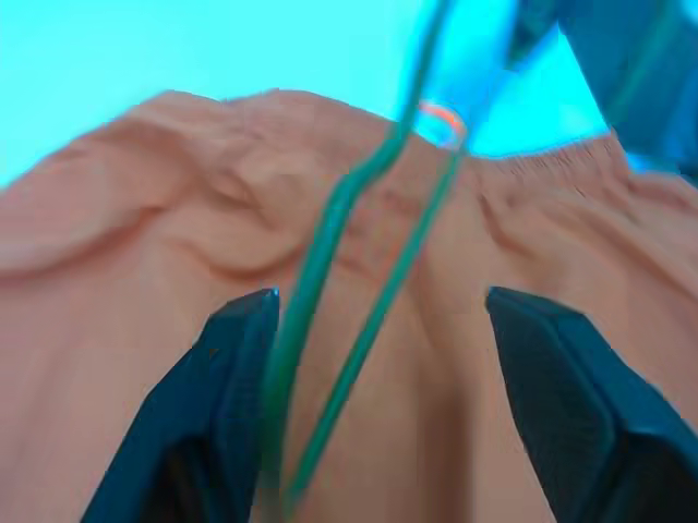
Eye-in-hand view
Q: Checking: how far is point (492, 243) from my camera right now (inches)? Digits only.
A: 7.5
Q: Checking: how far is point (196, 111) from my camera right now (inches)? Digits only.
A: 7.6
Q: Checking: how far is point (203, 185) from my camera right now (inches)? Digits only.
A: 7.6
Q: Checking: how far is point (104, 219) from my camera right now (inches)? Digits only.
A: 7.2
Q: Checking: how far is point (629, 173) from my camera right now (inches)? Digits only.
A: 8.7
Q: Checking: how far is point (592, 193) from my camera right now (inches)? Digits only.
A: 8.6
